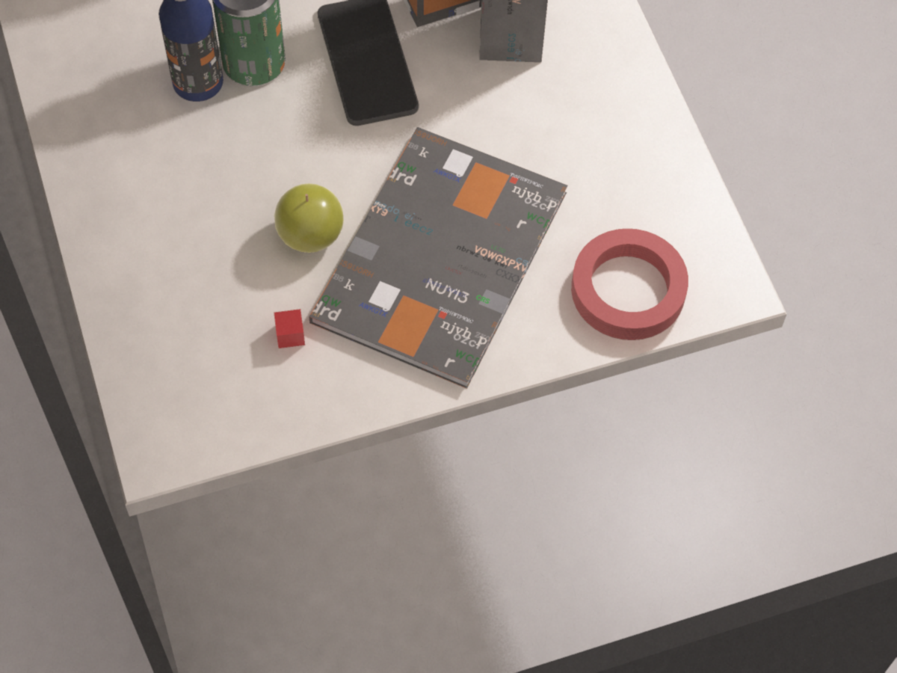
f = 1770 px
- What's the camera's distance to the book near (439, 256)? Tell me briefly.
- Around 1.73 meters.
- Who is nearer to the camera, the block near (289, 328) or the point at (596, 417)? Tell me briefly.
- That's the block near (289, 328).
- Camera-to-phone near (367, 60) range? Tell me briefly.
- Roughly 1.84 meters.
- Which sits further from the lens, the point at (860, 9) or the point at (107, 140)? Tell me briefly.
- It's the point at (860, 9).
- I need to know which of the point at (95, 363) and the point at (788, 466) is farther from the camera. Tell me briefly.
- The point at (788, 466) lies farther out.
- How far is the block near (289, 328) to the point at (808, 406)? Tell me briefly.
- That's roughly 0.93 meters.
